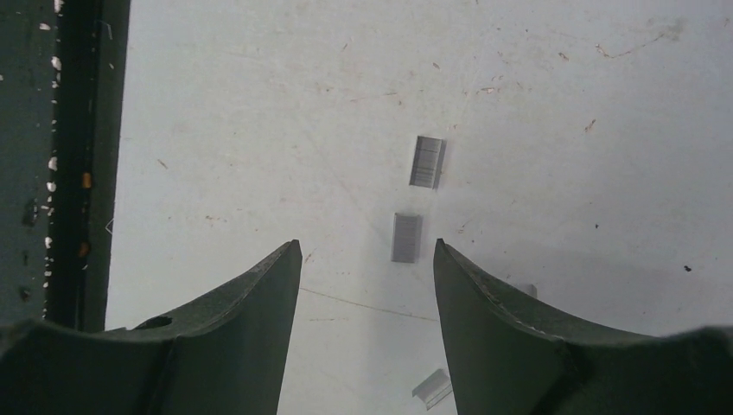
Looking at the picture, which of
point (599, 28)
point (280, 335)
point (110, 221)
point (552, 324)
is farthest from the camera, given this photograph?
point (110, 221)

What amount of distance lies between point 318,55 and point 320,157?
2.03 inches

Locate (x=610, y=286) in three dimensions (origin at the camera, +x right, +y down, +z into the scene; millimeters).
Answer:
(133, 44, 204)

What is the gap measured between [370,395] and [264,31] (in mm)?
213

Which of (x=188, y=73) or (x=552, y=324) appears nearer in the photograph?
(x=552, y=324)

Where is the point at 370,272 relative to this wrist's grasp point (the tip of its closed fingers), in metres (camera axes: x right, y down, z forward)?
(0.002, 0.020, 0.060)

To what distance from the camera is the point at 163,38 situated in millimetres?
191

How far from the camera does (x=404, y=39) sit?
0.185 metres

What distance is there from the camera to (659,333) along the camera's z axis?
0.208 metres

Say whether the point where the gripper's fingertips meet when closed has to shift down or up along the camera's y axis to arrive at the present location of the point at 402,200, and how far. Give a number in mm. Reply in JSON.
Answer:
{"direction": "up", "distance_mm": 21}

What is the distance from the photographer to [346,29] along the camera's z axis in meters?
0.185

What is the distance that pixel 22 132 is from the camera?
20.1 centimetres

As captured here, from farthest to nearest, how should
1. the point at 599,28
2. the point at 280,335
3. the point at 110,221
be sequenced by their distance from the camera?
the point at 110,221 → the point at 599,28 → the point at 280,335

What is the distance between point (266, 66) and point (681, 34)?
0.670 ft

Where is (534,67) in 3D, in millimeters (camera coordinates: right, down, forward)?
(82, -70, 184)

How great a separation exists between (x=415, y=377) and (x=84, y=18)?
10.56 inches

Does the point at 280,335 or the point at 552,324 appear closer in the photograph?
the point at 552,324

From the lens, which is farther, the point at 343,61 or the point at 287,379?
the point at 287,379

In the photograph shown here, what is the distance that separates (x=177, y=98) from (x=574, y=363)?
0.211 meters

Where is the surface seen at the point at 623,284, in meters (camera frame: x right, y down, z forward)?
(0.140, 0.043, 0.204)

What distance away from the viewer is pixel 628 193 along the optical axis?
0.194m

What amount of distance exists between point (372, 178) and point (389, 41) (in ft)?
0.228

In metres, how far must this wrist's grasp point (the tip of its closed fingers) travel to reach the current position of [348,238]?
0.058

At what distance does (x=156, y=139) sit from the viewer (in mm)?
201

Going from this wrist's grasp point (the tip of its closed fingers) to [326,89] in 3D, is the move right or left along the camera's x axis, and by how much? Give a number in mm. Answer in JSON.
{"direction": "left", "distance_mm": 21}

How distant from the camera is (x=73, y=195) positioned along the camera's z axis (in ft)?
0.696

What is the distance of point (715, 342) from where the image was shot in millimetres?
33
